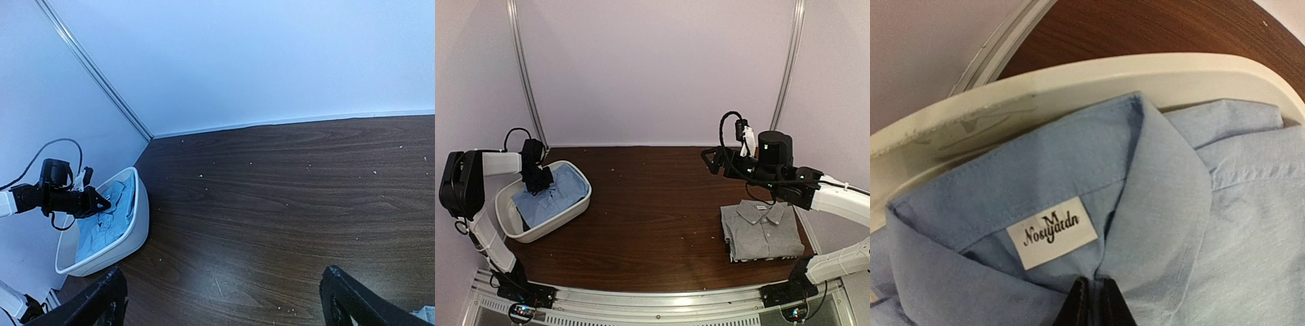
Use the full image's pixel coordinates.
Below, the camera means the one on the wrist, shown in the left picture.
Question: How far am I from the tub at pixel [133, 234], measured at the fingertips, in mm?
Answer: 443 mm.

